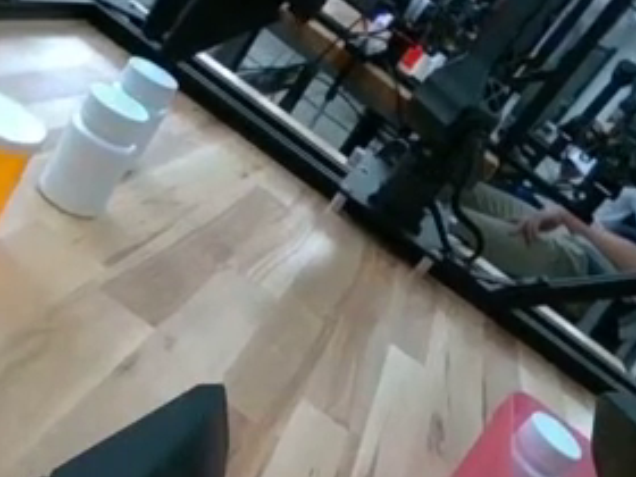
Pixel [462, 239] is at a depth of eighty-one centimetres.
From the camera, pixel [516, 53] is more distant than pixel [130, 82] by twenty-three centimetres.
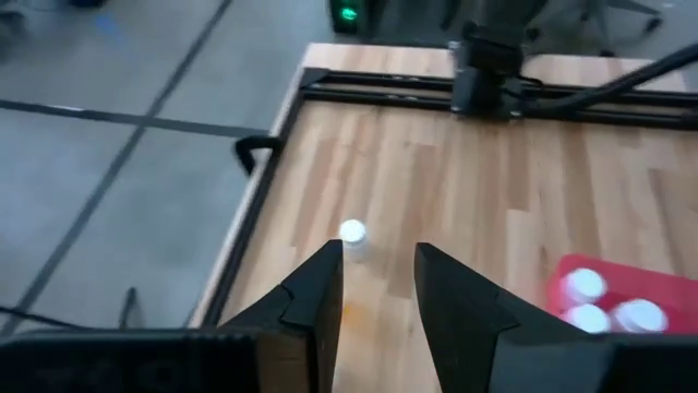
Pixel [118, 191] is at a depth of one hundred seventy-four centimetres.
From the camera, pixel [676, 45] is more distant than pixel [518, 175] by one hundred twenty-eight centimetres.
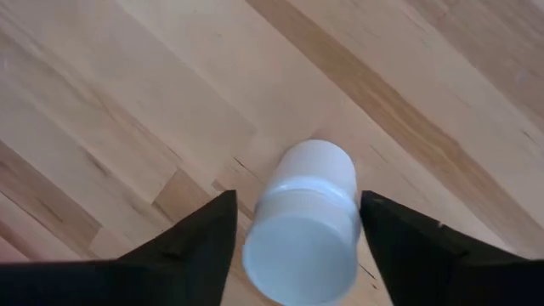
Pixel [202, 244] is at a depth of seven centimetres.
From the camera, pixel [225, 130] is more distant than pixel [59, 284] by twelve centimetres.
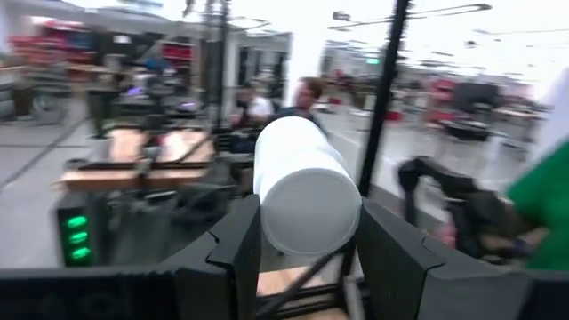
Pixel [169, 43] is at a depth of four hundred fifty-nine centimetres.
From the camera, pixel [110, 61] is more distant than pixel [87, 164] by two hundred ninety-five centimetres.
